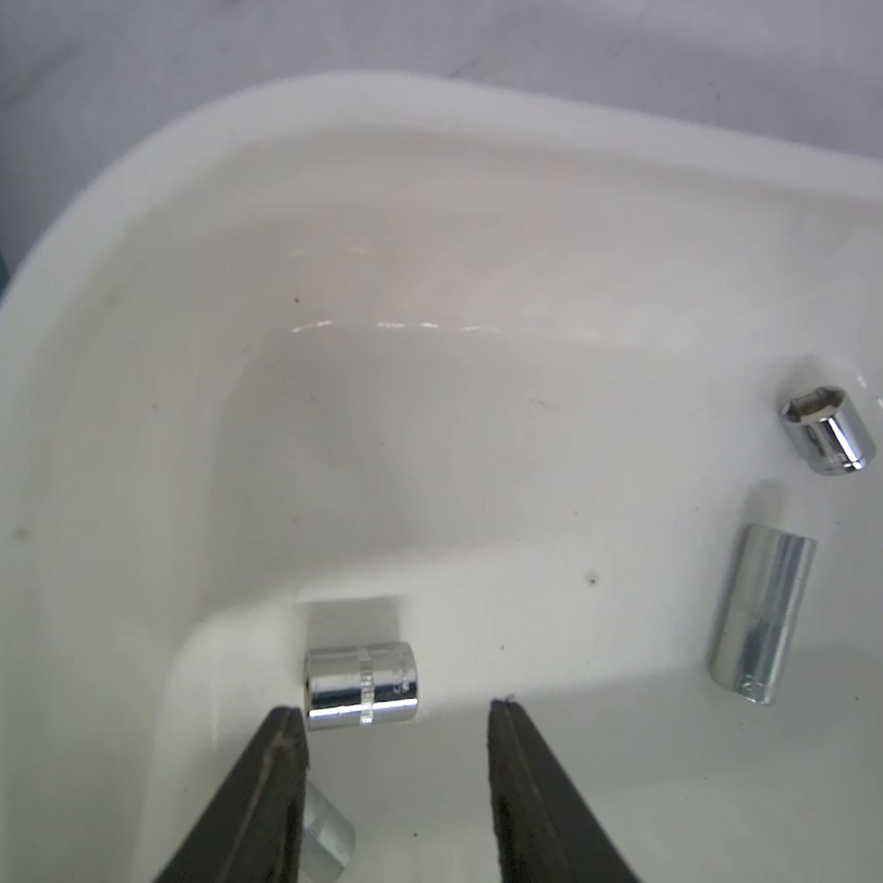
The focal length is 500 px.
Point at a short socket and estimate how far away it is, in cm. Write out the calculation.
Position in the image: (363, 684)
Opposite edges: (304, 690), (417, 681)
Apparent size = √((417 − 304)² + (690 − 681)²) = 113 px
True size ≈ 2.8 cm
Depth = focal length × true size ÷ apparent size = 500 × 2.8 ÷ 113 = 12.4 cm
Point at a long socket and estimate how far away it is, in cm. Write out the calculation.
Position in the image: (761, 622)
Opposite edges: (738, 694), (782, 530)
Apparent size = √((782 − 738)² + (694 − 530)²) = 170 px
True size ≈ 4.8 cm
Depth = focal length × true size ÷ apparent size = 500 × 4.8 ÷ 170 = 14.1 cm
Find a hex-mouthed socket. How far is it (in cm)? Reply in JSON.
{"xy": [828, 430], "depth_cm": 13.8}
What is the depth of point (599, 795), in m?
0.148
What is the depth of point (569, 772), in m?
0.144
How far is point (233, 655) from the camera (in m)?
0.117
